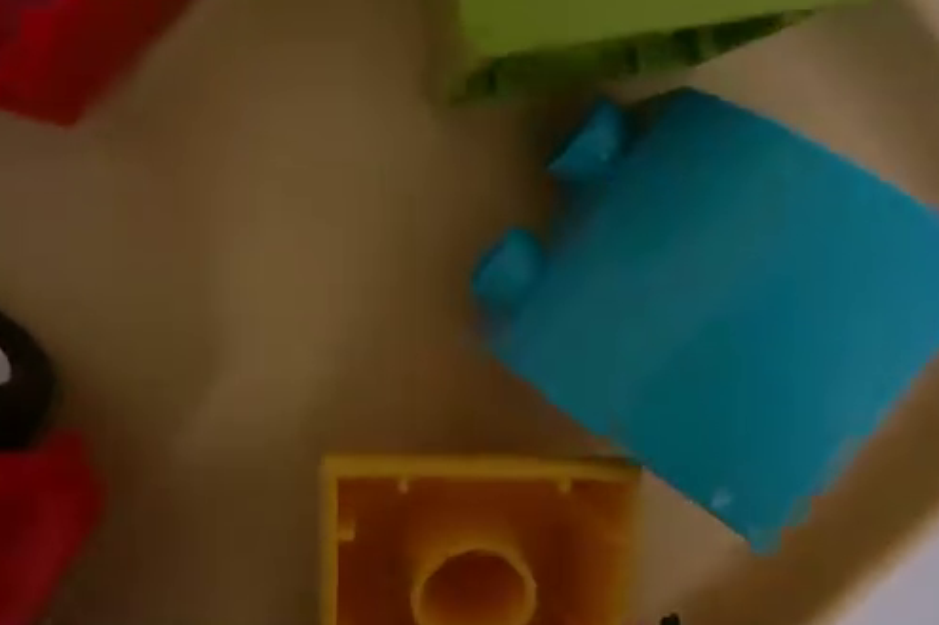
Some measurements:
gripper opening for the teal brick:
42 mm.
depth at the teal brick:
68 mm.
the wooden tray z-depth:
87 mm.
